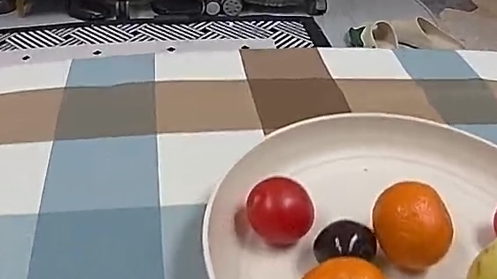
The gripper's maximum opening is 2 centimeters. Is the small red tomato seen at (279, 211) too wide to go between the fingers?
a. No
b. Yes
b.
What should the robot do to move the small red tomato seen at (279, 211) to where the white plate seen at (344, 159) is? Give the distances along the camera's left/right, up/down and forward/back.
a. 4.6 centimeters to the left, 3.1 centimeters down, 6.6 centimeters forward
b. 4.6 centimeters to the right, 3.1 centimeters up, 6.6 centimeters forward
c. 4.6 centimeters to the left, 3.1 centimeters up, 6.6 centimeters forward
d. 4.6 centimeters to the right, 3.1 centimeters down, 6.6 centimeters forward
b.
